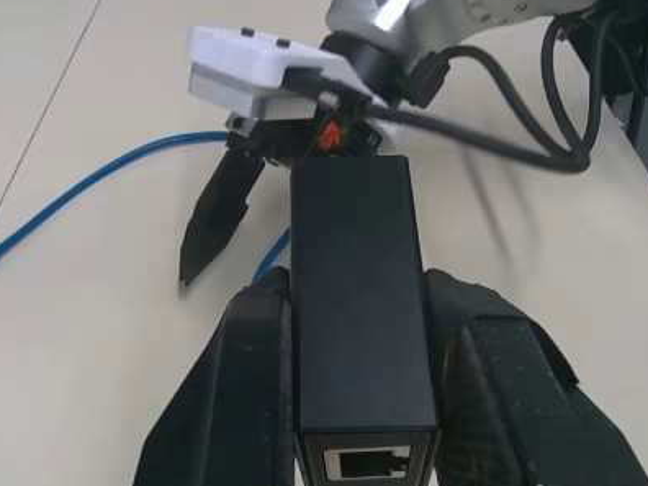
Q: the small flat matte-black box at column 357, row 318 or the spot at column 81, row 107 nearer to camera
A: the small flat matte-black box at column 357, row 318
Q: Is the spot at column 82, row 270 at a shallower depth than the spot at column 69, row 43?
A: yes
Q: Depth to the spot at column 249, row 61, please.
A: 8.9 inches
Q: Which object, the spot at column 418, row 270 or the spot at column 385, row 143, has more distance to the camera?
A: the spot at column 385, row 143
